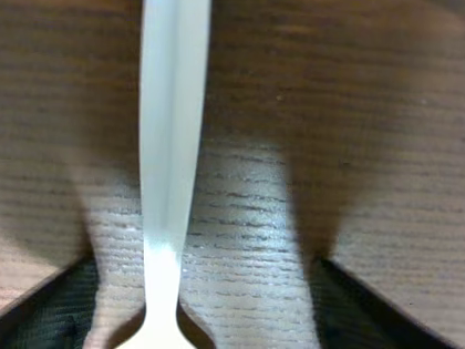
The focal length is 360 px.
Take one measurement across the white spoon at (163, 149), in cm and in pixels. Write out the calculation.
Real size ≈ 1.2 cm
Opposite edges: (140, 148), (197, 151)
Apparent size = √((197 - 140)² + (151 - 148)²) = 57 px
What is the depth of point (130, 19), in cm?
6.6
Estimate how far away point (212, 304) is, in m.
0.10
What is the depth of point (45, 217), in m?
0.09
